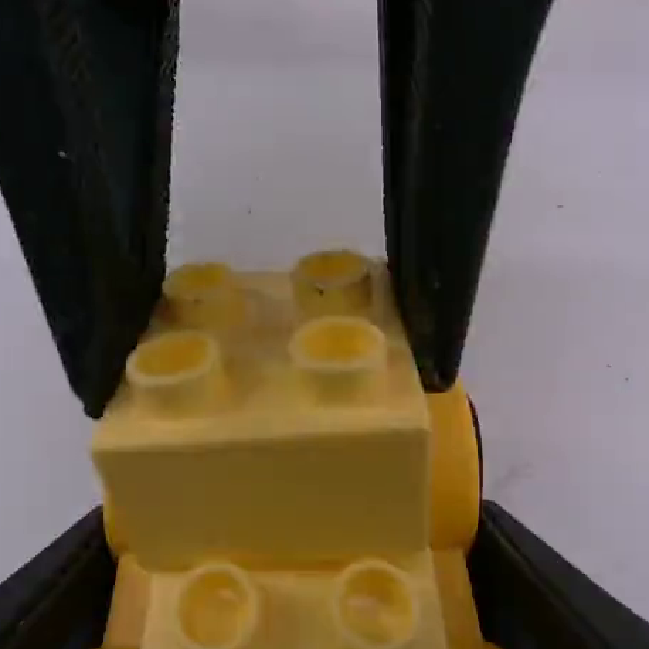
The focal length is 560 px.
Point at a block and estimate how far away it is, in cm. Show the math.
Pixel: (373, 608)
Opposite edges: (150, 608), (439, 608)
Apparent size = 439 - 150 = 289 px
Real size ≈ 3.2 cm
Depth = focal length · real size / apparent size = 560 · 3.2 / 289 = 6.2 cm
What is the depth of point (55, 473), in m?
0.114
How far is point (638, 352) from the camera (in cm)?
13.5
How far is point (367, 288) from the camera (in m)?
0.068
